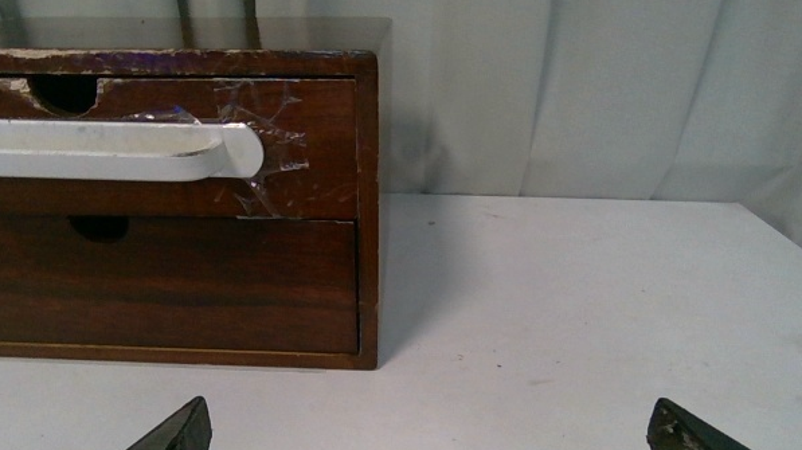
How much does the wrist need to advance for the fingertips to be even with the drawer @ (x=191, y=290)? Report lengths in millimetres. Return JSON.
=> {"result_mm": 230}
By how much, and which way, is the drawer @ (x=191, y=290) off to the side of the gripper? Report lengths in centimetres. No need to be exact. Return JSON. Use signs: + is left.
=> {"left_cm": 13}
